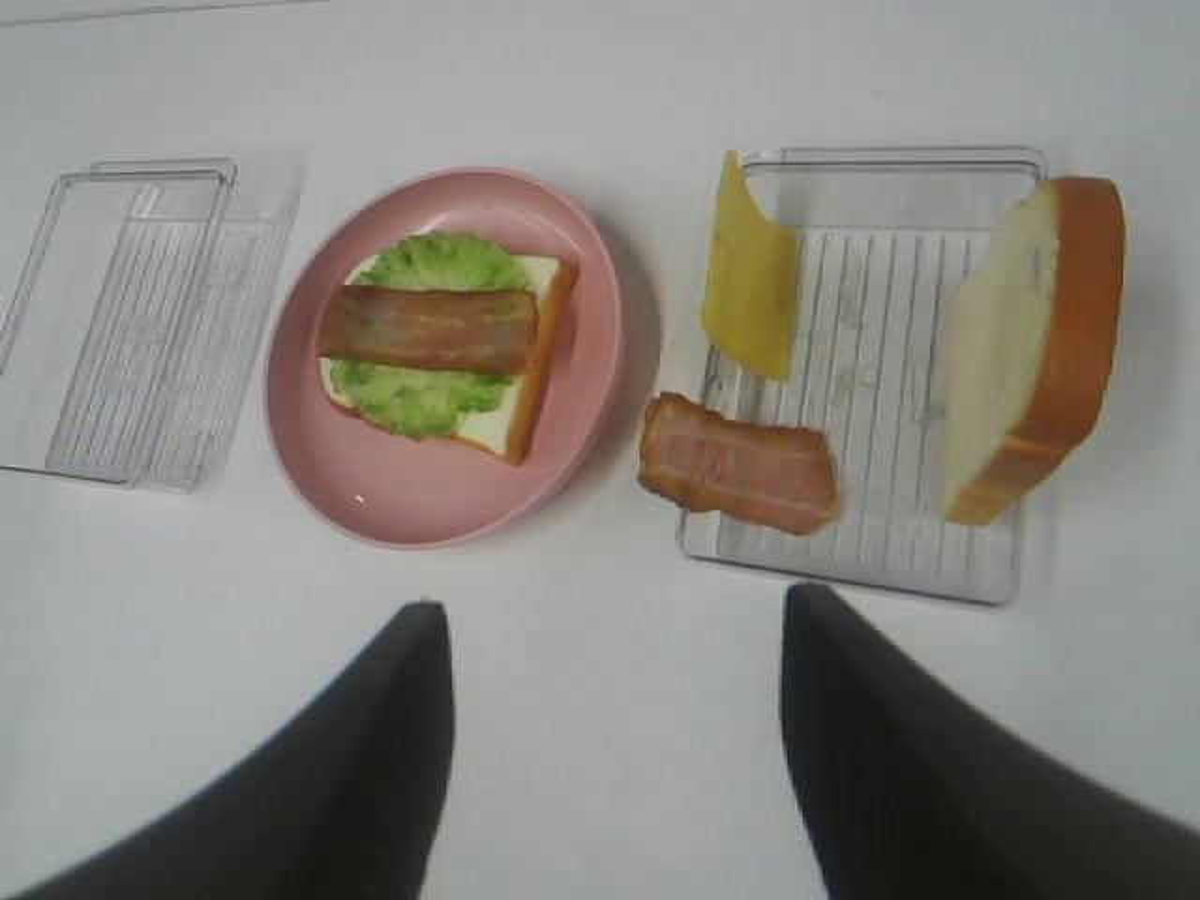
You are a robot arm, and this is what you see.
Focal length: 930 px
left or right: which way does the bacon strip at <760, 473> go to reach the sandwich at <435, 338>?
Left
With respect to the round pink plate at <398, 492>, is the bacon strip on the right or the left as seen in the photo?
Right
In this wrist-camera shot, is the tray at <893, 224> to the right or the left of the sandwich?
Right
Is the sandwich too broad to fit between fingers with a 30 cm opening? Answer yes or no.
No
The round pink plate at <398, 492> stays where it is. Does the tray at <893, 224> need to move up or down in the image to get there?
Down
